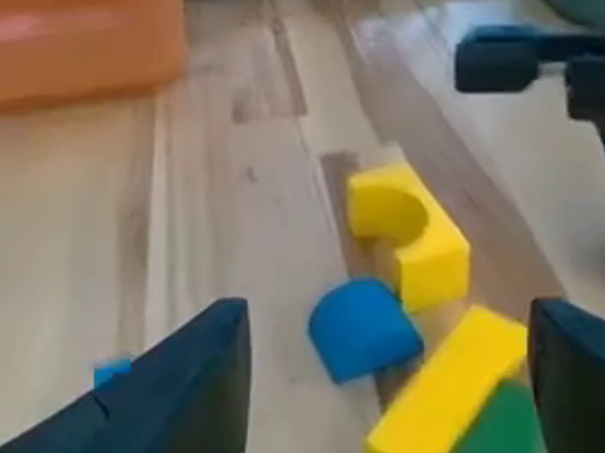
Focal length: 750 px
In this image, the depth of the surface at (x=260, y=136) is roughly 41.2 cm.
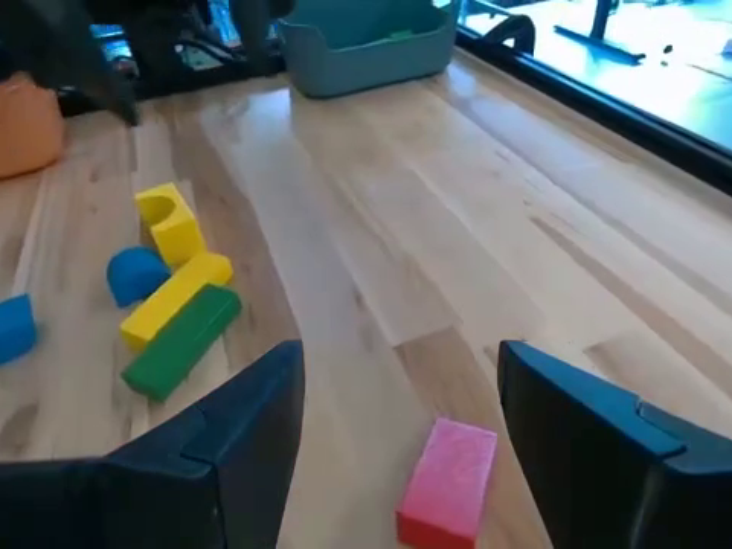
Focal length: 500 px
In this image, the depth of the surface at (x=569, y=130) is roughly 45.0 cm.
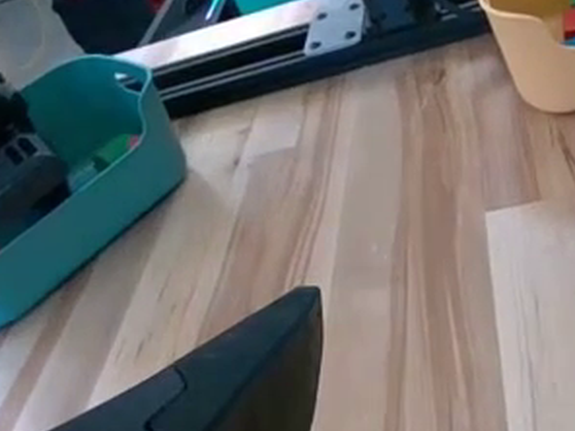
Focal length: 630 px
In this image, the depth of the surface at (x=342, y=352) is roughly 31.1 cm.
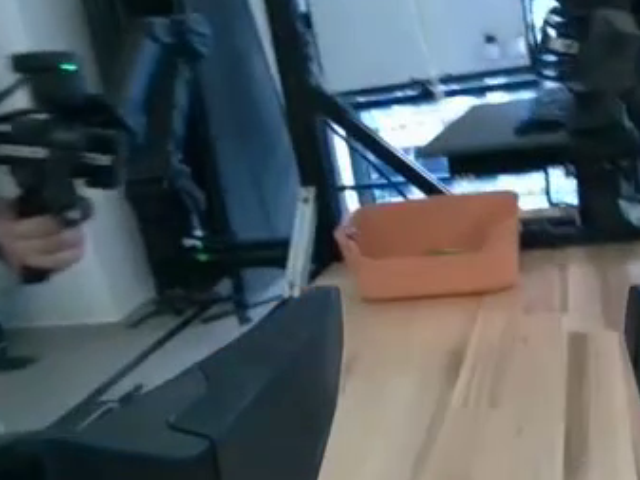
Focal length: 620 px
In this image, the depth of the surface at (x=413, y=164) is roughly 80.8 cm.
